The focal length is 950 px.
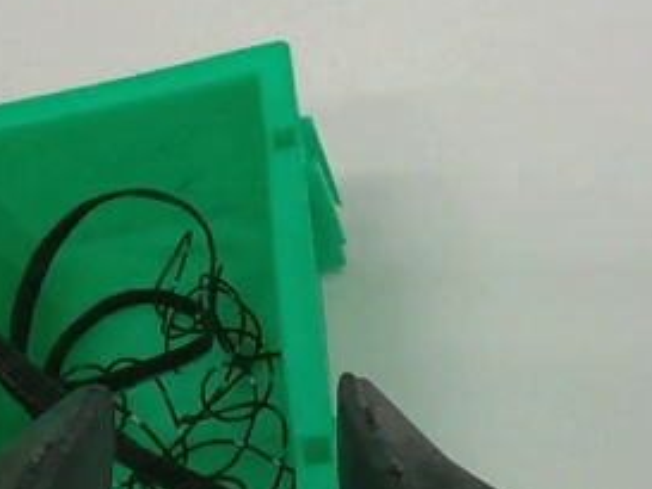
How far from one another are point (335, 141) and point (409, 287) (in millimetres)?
66

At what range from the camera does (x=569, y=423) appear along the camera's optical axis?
0.947 ft

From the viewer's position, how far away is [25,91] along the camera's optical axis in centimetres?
39.6

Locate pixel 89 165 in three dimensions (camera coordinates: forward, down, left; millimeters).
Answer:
(297, -25, 75)

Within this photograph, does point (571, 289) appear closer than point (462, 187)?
Yes

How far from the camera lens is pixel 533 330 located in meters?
0.304

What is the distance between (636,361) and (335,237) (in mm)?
100

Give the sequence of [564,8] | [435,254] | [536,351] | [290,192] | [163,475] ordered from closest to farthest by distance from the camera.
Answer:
1. [163,475]
2. [290,192]
3. [536,351]
4. [435,254]
5. [564,8]

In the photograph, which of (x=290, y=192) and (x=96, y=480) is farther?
(x=290, y=192)

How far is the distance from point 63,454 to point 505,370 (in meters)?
0.212

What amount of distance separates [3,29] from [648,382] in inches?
12.02

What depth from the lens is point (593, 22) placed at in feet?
1.163

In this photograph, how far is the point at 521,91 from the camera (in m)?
0.347

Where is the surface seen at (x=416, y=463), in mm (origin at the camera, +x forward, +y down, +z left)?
(105, 24, -10)

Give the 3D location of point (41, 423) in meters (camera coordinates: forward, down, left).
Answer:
(0.117, 0.023, 0.036)

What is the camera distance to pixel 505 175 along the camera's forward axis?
332 mm

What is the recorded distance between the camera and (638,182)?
321 millimetres

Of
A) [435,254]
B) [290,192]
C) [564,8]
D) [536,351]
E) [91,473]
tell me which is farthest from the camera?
[564,8]

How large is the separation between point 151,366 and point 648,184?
17.3 cm

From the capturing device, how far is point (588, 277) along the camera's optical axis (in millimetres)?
309

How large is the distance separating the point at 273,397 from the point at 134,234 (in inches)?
3.07

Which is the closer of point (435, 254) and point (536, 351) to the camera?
point (536, 351)

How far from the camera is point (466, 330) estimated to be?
309 mm
